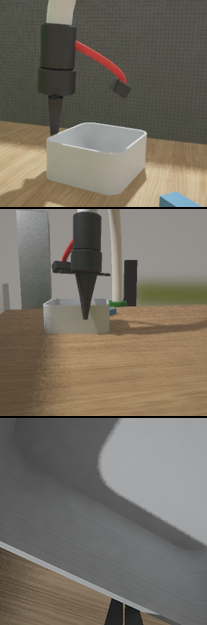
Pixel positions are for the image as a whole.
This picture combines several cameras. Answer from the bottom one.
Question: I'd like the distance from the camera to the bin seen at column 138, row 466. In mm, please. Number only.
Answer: 147

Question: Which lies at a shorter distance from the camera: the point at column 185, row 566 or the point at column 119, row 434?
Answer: point at column 119, row 434

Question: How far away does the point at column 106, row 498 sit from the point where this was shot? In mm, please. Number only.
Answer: 163

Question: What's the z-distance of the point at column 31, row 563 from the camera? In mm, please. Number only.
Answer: 211

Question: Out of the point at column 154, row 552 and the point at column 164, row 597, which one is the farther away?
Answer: point at column 154, row 552

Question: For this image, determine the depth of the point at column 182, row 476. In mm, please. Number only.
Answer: 146

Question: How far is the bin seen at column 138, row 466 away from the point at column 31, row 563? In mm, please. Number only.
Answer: 124

